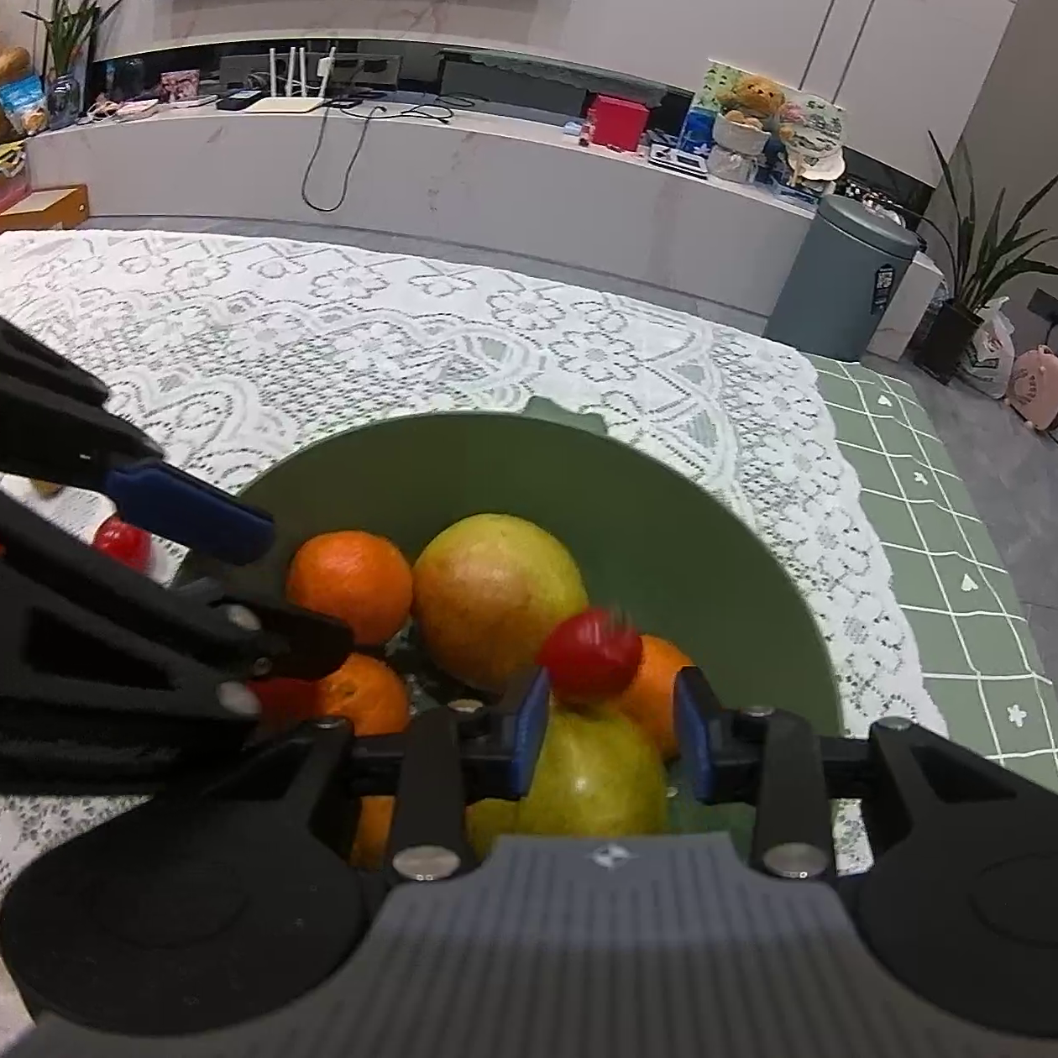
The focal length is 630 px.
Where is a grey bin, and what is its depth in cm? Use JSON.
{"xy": [853, 259], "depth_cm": 118.8}
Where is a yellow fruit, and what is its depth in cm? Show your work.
Position in the image: (494, 582)
Edges: (431, 657), (546, 532)
Size in pixels = √((546 − 431)² + (657 − 532)²) = 170 px
Real size ≈ 5.9 cm
Depth = focal length × real size / size in pixels = 630 × 5.9 / 170 = 21.9 cm
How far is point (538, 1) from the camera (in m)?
1.148
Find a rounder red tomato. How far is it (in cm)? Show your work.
Position in the image: (591, 654)
Edges: (572, 617), (613, 696)
Size in pixels = √((613 − 572)² + (696 − 617)²) = 89 px
Real size ≈ 2.3 cm
Depth = focal length × real size / size in pixels = 630 × 2.3 / 89 = 16.3 cm
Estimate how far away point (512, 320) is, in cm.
42.9
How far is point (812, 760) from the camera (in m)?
0.082
